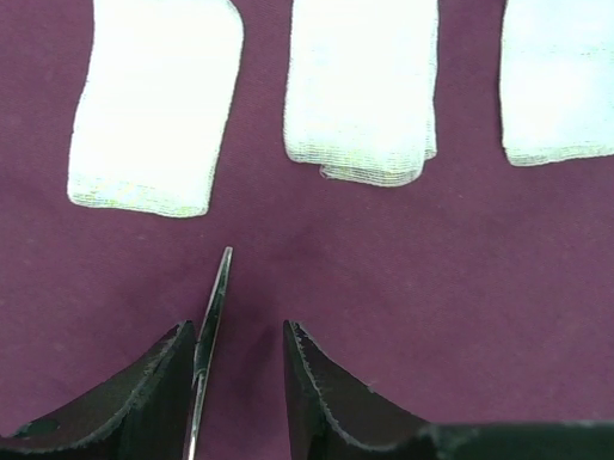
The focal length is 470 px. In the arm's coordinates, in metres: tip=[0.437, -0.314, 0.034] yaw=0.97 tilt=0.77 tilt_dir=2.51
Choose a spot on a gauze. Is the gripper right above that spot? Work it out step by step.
Gauze: at (155, 100)
Spot straight below the gripper: (240, 319)
Gap right in the picture ≈ -0.028 m
Gap up in the picture ≈ 0.073 m
Picture right, in the arm's axes = (cos(yaw), sin(yaw)) = (cos(0.97), sin(0.97)) = (0.565, 0.825)
Picture up, in the arm's axes = (-sin(yaw), cos(yaw)) = (-0.825, 0.565)
Move = gap right * picture right + gap up * picture up = -0.028 * (0.565, 0.825) + 0.073 * (-0.825, 0.565) = (-0.076, 0.018) m
New position = tip + move = (0.437, -0.314) + (-0.076, 0.018) = (0.361, -0.296) m
Distance to move = sqrt((-0.076)^2 + 0.018^2) = 0.078 m
Lined up (within 0.02 m)? 0.078 >= 0.02, so no
